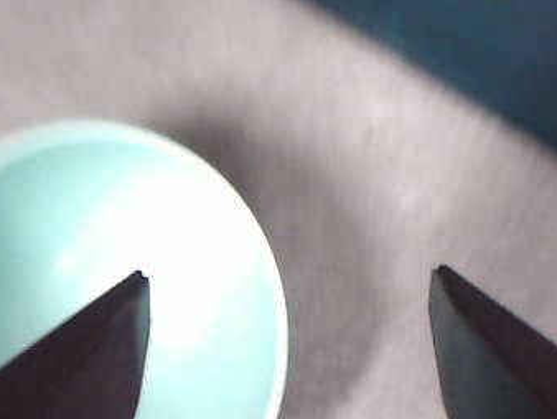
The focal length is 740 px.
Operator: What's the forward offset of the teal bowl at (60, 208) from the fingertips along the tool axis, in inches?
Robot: Approximately 4.3 inches
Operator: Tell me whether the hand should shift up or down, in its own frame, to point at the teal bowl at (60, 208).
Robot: Down
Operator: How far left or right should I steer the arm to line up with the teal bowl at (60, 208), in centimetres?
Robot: Left by 7.4 centimetres
